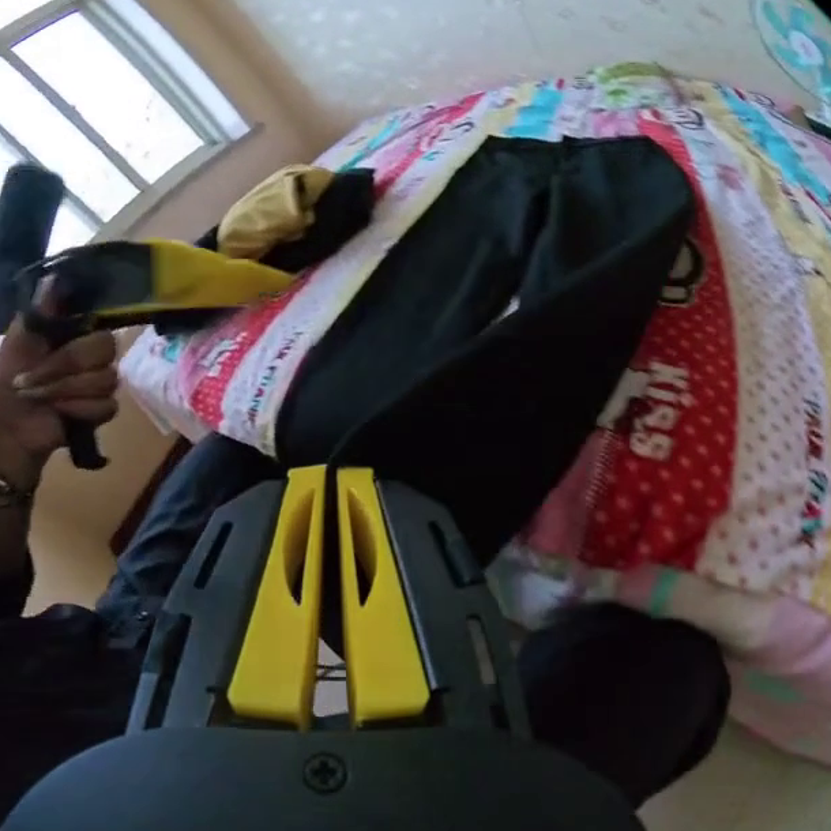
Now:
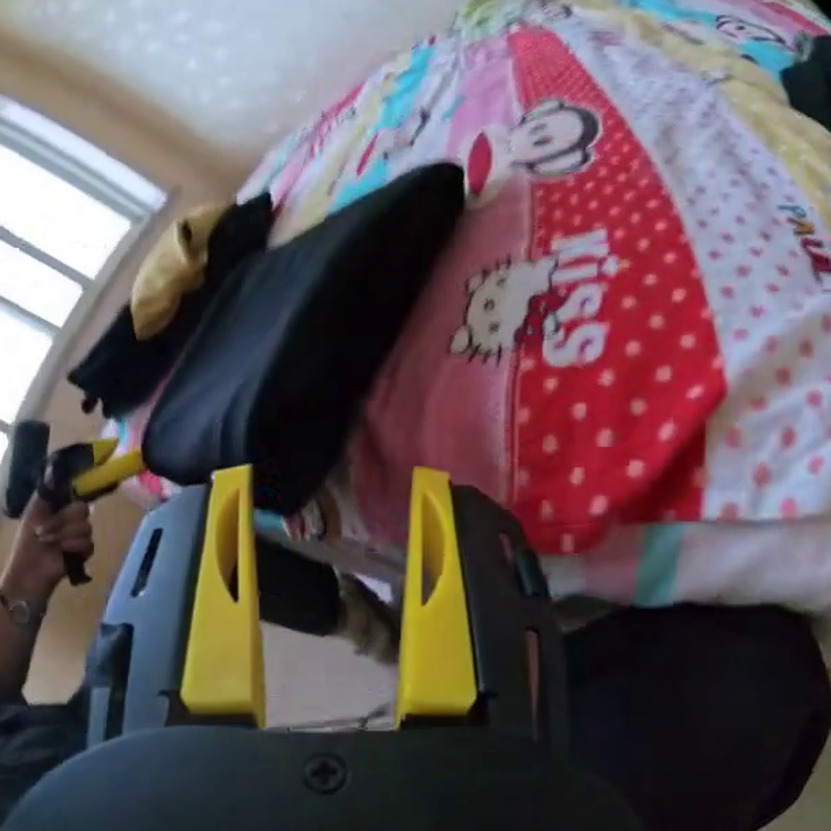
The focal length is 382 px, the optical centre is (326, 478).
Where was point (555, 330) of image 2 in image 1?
[641, 429]
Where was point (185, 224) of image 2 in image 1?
[299, 178]
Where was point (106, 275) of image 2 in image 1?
[168, 185]
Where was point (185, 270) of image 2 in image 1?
[291, 222]
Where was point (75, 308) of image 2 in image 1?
[126, 208]
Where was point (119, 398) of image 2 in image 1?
[176, 321]
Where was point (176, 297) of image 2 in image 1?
[271, 242]
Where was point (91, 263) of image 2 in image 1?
[152, 169]
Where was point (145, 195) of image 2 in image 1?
[226, 121]
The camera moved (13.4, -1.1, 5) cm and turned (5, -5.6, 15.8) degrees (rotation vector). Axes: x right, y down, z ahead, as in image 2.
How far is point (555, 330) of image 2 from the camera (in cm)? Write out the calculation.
Match in image 1: (641, 429)
Lens distortion: too large to triangulate
Estimated depth ≈ 17.3 cm
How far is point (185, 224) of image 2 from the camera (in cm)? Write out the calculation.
Match in image 1: (299, 178)
Lens distortion: too large to triangulate
Estimated depth ≈ 61.6 cm
